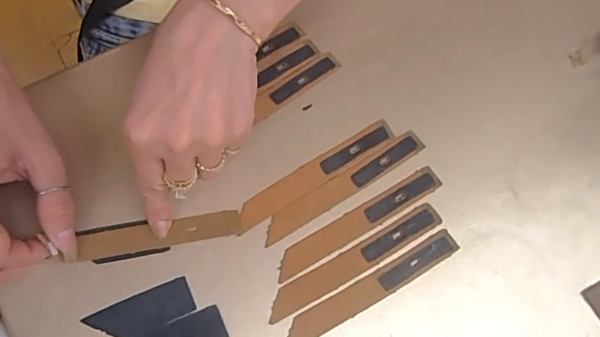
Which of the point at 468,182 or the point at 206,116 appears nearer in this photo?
the point at 206,116

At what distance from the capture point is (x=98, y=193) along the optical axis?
296 mm

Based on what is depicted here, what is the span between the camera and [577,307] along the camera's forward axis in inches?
12.58

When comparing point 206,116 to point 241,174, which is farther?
point 241,174

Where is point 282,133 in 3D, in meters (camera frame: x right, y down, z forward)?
(-0.013, -0.024, 0.328)

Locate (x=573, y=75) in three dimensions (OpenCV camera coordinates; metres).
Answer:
(0.199, -0.068, 0.374)

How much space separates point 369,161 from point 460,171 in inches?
2.44

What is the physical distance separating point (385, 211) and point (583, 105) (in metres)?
0.170

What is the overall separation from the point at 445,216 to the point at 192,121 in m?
0.182

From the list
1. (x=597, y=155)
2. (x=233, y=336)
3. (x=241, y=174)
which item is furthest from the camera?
(x=597, y=155)

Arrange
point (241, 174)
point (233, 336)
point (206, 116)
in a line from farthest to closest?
1. point (241, 174)
2. point (233, 336)
3. point (206, 116)

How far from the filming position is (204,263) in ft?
0.965

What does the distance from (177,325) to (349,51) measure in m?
0.226

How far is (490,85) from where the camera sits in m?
0.363

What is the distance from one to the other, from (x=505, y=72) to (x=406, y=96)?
79 mm

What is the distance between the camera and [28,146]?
0.251 m

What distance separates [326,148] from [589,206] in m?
0.180

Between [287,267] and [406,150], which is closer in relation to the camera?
[287,267]

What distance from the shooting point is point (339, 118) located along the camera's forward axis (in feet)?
1.113

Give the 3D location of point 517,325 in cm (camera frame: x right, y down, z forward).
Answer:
(13.5, 9.8, 31.1)

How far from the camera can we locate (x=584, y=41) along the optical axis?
0.383 m

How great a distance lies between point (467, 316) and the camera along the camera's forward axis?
0.308 m

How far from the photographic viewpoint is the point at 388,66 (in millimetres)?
355
